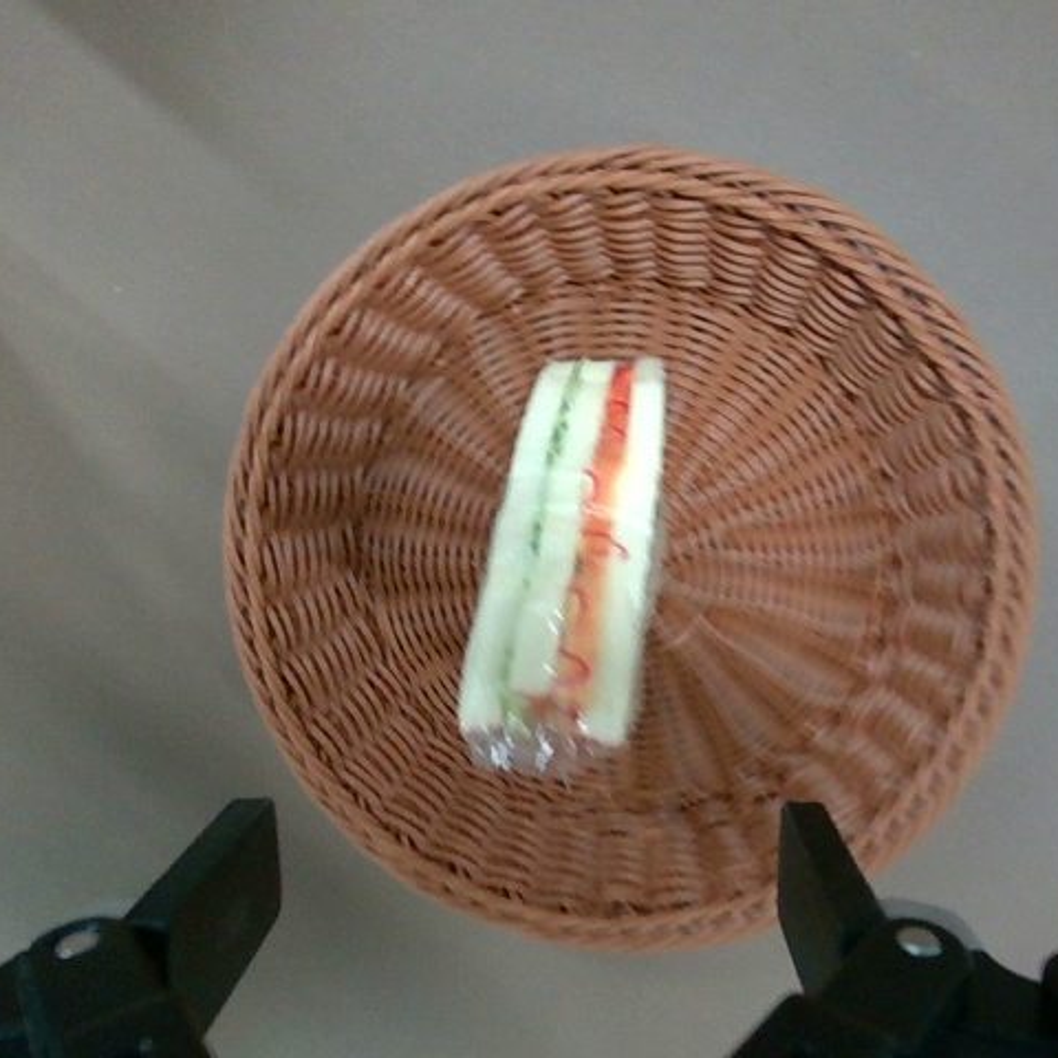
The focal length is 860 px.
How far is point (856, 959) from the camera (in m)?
0.101
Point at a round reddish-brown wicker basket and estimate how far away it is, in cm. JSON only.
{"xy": [329, 417], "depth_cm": 32.7}
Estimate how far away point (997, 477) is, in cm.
29.0
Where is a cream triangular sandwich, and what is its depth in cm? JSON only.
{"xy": [567, 563], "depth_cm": 26.7}
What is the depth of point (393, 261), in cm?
29.7
